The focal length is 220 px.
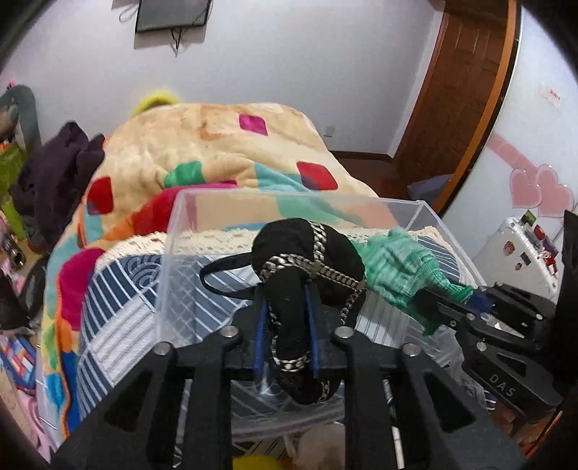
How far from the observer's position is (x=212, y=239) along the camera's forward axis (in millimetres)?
223

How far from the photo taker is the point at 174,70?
2.854ft

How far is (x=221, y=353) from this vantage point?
0.220ft

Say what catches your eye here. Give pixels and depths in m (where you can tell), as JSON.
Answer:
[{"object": "open clear plastic bin", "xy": [173, 253]}, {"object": "wooden door", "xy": [451, 90], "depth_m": 1.218}, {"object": "colourful blanket", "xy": [202, 145], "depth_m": 0.480}]

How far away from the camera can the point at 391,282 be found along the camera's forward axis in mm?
150

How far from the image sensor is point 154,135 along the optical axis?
1.498ft

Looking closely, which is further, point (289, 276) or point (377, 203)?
point (377, 203)

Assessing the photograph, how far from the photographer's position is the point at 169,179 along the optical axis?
41.7 cm

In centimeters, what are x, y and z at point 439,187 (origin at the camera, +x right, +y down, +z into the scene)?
(112.1, -34.9, 135.7)

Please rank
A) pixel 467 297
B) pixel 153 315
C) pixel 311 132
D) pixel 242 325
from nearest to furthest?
pixel 242 325, pixel 467 297, pixel 153 315, pixel 311 132

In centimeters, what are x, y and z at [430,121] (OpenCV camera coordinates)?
(129.1, -102.3, 153.2)

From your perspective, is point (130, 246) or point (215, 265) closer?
point (215, 265)

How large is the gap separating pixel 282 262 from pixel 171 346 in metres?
0.064

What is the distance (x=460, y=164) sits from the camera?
0.922 metres

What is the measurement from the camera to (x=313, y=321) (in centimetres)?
8.6

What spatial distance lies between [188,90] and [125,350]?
136.7cm

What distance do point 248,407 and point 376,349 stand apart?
0.351ft

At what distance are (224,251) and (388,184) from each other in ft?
6.143
